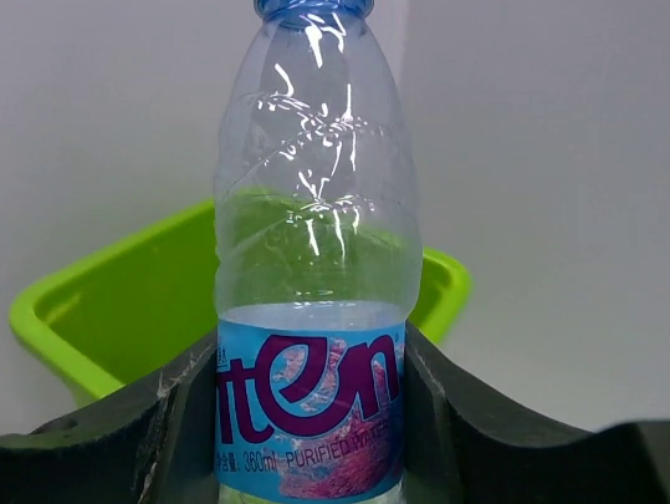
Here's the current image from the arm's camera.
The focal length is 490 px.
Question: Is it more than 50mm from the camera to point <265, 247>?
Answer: yes

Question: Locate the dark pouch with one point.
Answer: not in the image

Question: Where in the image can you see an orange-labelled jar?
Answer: orange-labelled jar not found

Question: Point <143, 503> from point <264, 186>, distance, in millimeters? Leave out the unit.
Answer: 75

